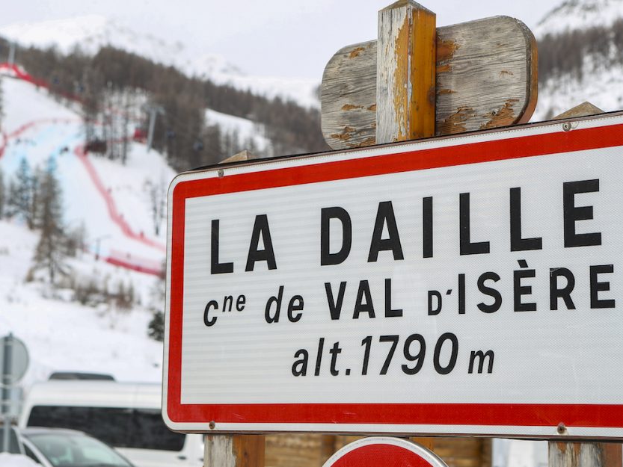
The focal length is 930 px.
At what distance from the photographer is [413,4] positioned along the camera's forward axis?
6.77 ft

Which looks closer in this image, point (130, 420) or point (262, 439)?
point (262, 439)

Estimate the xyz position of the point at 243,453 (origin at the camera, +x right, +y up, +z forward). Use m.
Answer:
(-0.15, -0.49, 2.08)

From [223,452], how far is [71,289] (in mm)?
41637

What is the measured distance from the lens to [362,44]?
86.2 inches

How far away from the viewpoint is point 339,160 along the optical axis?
202 cm

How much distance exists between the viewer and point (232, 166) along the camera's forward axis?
220 centimetres

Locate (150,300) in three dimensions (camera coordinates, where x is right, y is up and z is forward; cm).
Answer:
(-772, -320, 4462)

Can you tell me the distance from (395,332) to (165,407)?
64 cm

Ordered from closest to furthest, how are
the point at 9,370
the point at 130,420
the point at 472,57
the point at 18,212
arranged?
the point at 472,57, the point at 9,370, the point at 130,420, the point at 18,212

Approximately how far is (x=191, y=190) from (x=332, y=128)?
1.24ft

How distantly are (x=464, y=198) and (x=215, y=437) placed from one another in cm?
79

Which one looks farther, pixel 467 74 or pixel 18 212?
pixel 18 212

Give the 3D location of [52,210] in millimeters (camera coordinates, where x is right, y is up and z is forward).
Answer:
(-14553, 1305, 52317)

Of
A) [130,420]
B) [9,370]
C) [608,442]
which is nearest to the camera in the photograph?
[608,442]

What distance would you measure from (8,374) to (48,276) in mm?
32808

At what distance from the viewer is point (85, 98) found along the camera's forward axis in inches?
3043

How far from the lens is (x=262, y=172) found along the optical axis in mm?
2145

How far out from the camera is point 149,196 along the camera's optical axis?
6417 cm

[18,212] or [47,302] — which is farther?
[18,212]

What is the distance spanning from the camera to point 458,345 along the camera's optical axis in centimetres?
175

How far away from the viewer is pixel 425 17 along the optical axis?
6.79 ft

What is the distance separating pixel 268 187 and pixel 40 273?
43.3m
